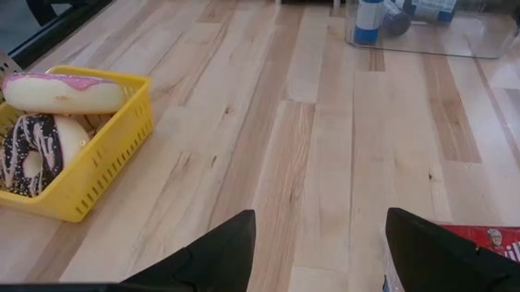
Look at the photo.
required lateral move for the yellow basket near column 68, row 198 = left
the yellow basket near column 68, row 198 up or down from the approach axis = down
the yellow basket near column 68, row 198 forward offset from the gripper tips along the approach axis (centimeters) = 12
